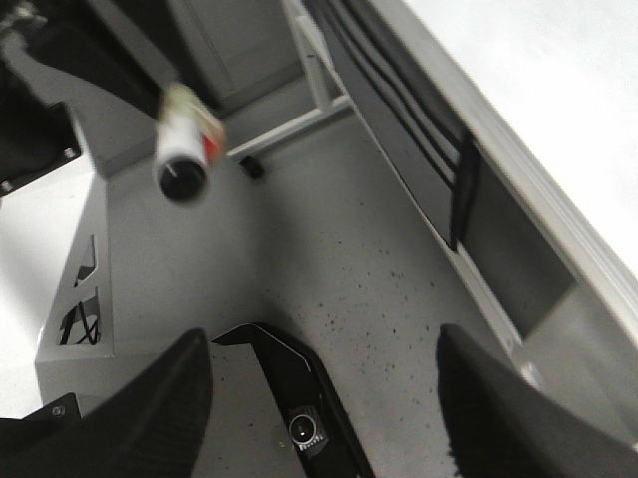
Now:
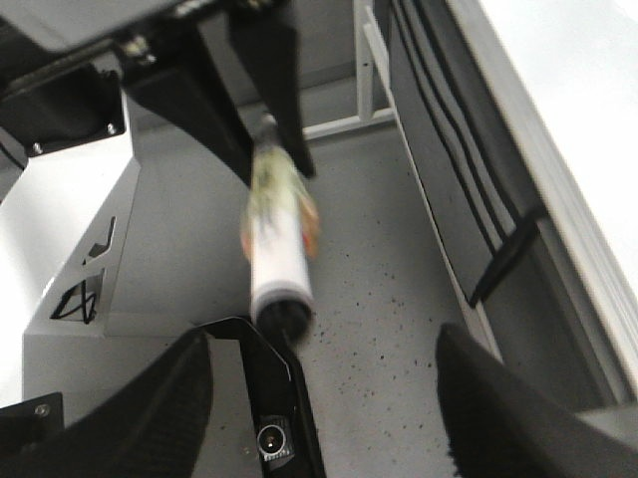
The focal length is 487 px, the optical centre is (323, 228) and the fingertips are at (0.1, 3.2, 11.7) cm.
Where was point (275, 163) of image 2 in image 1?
[177, 93]
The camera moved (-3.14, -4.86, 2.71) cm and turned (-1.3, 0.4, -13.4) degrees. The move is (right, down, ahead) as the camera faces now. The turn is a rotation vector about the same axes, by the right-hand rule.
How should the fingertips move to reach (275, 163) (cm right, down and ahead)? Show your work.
In image 1: (177, 93)
Lens distortion: small
Without the rotation = (177, 93) rotated by (1.3, -0.4, 13.4) degrees = (209, 50)
Disparity in y = 50 - 163 = -113 px
Pixels from centre = 50 - 228 = -178 px
Depth = (focal length * move down - pixels from centre * move ahead) / disparity = (487 * (-4.86) - (-178) * 2.71) / (-113) = (-2366.82 - (-482.38)) / (-113) = -1884.44 / (-113) = 16.7 cm
Right of the camera = (x - centre x) * depth / focal length = (275 - 323) * 16.7 / 487 = -1.6 cm
Down from the camera = (y - centre y) * depth / focal length = (163 - 228) * 16.7 / 487 = -2.2 cm
Offset = (right, down, depth) - fingertips = (-1.6, -2.2, 16.7) - (0.1, 3.2, 11.7) = (-1.7, -5.4, 5.0) cm
Would closing now pinch that exact spot? no
